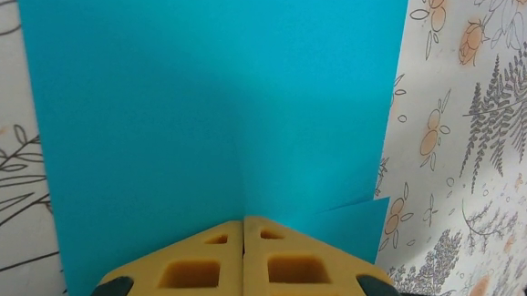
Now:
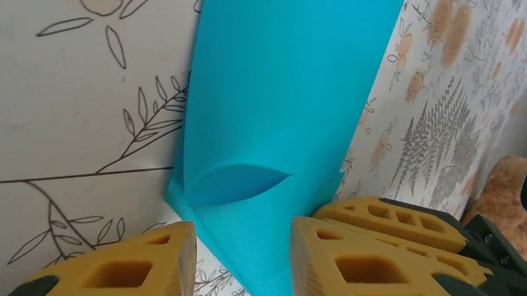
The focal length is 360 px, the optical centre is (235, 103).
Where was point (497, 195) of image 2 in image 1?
out of view
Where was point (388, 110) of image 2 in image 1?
[432, 84]
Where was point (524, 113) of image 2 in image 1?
out of view
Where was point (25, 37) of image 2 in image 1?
out of view
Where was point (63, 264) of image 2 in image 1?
on the gripper
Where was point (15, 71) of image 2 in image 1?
out of view
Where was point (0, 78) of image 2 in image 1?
out of view
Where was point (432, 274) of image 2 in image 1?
on the gripper
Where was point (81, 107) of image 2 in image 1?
out of view
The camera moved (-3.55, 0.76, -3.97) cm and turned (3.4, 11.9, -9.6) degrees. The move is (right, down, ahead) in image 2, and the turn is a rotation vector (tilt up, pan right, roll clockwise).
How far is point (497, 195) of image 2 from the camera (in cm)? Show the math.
Match in image 1: out of view, so can't triangulate
Depth ≈ 47.5 cm
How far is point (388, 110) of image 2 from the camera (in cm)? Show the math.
Match in image 1: (432, 84)
Lens distortion: small
Without the rotation = (432, 84) rotated by (-3.4, -11.9, 9.6) degrees = (343, 130)
Disparity in x = 343 − 388 = -45 px
Pixels from centre = 343 − 235 = 108 px
Depth = (focal length × move right − pixels from centre × move ahead) ÷ disparity = (360 × (-3.55) − 108 × (-3.97)) ÷ (-45) = (-1278 − (-428.76)) ÷ (-45) = -849.24 ÷ (-45) = 18.9 cm
